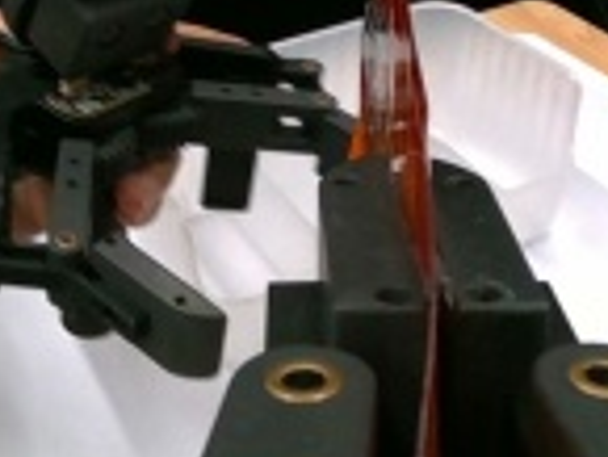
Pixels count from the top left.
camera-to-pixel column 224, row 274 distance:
0.499 m
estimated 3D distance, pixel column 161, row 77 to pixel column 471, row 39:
0.294 m
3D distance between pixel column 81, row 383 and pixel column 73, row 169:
0.214 m
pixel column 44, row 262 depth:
0.236 m
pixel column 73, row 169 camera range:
0.258 m
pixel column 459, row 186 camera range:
0.100 m
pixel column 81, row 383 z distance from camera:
0.447 m
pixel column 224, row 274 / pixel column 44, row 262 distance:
0.265 m
